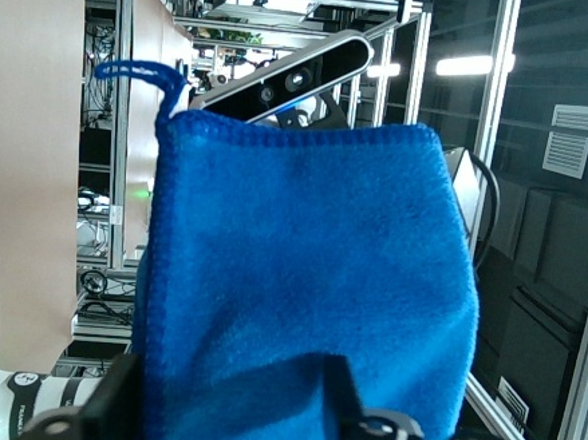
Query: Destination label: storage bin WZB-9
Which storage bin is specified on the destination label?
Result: The specified storage bin is WZB-9.
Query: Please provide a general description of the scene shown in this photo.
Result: A blue cloth hangs in front of the camera, with dark gripper fingers visible at the lower edge. Behind it are metal frames, cables and a camera-like device with a silver casing. A pale, wood-toned surface occupies the left side, and dark panels with bright reflected lights appear on the right.
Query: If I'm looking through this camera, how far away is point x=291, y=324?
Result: 0.154m
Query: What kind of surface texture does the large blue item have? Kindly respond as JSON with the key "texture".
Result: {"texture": "soft and fuzzy"}
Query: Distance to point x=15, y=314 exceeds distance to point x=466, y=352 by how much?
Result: 0.918m
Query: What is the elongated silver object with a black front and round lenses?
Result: It appears to be a camera or depth-sensing device.
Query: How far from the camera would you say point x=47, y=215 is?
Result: 1.227m
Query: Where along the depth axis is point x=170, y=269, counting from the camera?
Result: 0.150m
